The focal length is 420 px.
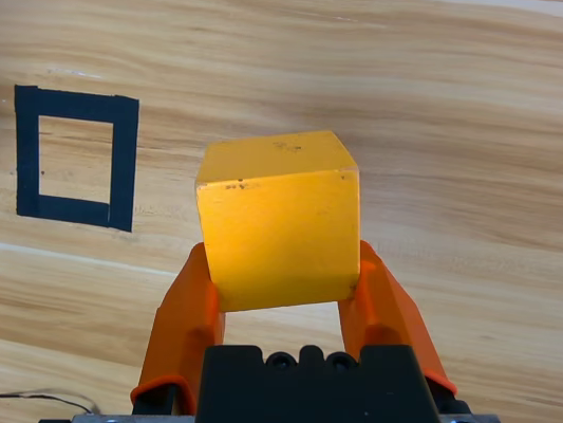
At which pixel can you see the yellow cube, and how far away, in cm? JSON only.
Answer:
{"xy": [280, 218], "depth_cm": 11.5}

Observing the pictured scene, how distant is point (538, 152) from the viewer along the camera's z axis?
28.5 centimetres

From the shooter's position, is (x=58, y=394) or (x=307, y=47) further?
(x=58, y=394)

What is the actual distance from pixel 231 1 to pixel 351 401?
0.284 m

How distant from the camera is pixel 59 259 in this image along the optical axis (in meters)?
0.336

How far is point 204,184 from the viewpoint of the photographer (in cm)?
11.1

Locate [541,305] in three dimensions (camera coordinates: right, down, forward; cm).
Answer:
(18.8, 6.8, 30.3)

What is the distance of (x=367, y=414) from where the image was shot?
68 millimetres

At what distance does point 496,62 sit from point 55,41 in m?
0.311

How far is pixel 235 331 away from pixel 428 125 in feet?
0.696

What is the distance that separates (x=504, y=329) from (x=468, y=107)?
0.164 m

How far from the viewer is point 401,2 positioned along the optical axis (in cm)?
27.7

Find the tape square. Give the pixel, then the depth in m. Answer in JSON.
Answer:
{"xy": [75, 159], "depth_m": 0.319}

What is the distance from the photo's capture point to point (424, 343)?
9.8cm

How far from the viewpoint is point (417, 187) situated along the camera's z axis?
0.297m

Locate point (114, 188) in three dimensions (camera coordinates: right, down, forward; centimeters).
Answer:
(-13.1, -1.8, 32.0)

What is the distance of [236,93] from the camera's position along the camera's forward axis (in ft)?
0.978

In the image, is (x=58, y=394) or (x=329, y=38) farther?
(x=58, y=394)

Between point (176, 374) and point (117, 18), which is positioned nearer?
point (176, 374)
